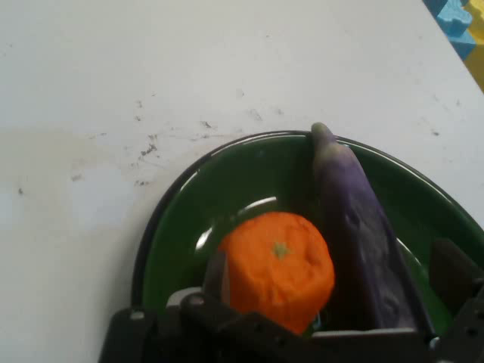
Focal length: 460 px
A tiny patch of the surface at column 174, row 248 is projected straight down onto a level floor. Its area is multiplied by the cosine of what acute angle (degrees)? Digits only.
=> 53
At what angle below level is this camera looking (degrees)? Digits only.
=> 50
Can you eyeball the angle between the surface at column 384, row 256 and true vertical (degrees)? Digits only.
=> 87
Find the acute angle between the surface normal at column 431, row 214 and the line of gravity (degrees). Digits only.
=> 53
